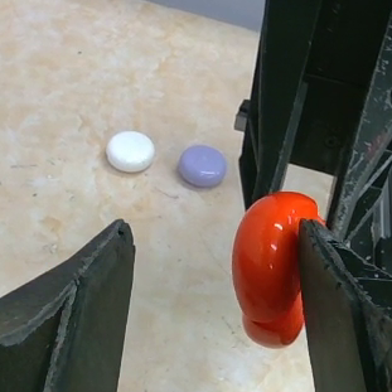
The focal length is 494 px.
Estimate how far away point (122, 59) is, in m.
0.630
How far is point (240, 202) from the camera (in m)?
0.501
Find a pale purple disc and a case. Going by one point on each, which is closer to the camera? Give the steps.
Pale purple disc: at (202, 165), depth ≈ 49.9 cm
Case: at (272, 267), depth ≈ 14.6 cm
Comparison: 14.6 < 49.9
Closer to the camera: case
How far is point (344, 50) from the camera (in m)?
0.201
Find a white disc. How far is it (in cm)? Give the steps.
Location: (130, 151)
Edge pixels: (105, 152), (154, 152)
Span in pixels = 154 - 105 = 49 px
Real span ≈ 4.9 cm
Depth = focal length * real span / span in pixels = 494 * 4.9 / 49 = 49.4 cm
